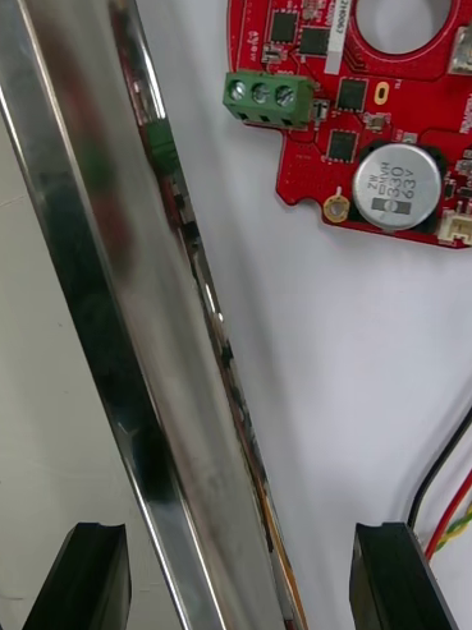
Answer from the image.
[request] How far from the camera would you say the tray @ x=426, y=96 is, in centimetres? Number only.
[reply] 9.9
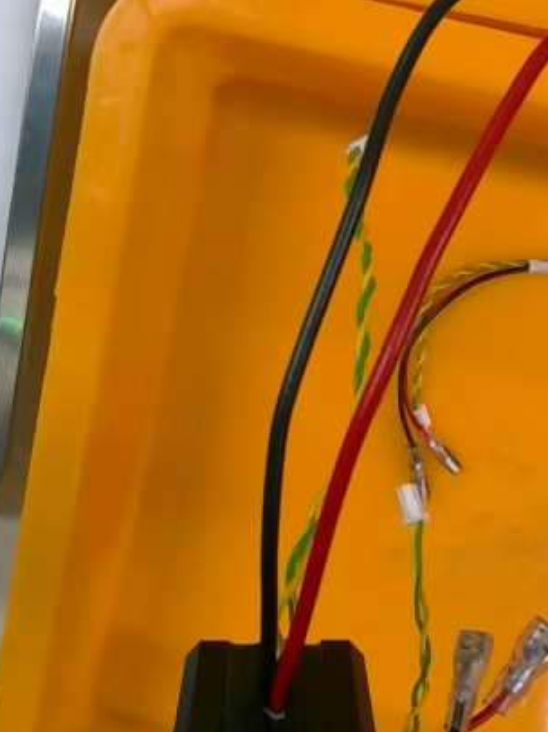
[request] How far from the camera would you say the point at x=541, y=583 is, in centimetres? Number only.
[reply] 27.3
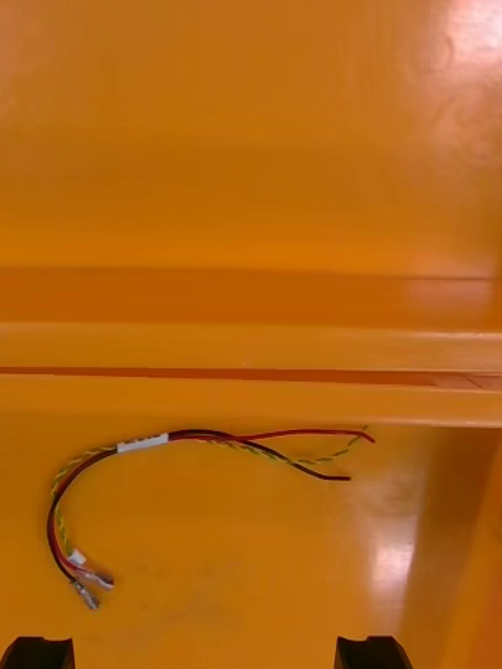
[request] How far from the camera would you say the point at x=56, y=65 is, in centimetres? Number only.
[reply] 21.5
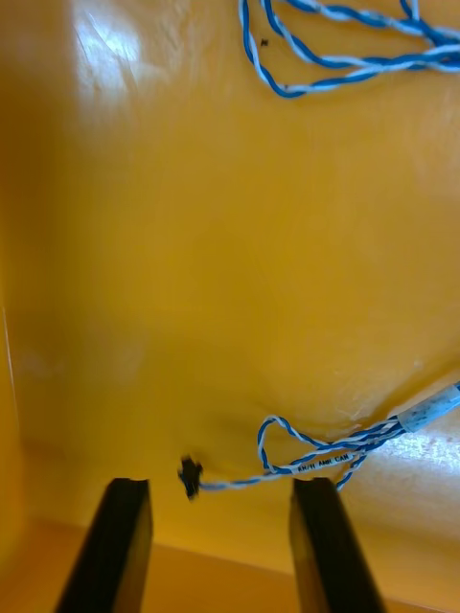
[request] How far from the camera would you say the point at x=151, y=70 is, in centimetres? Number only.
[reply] 9.5
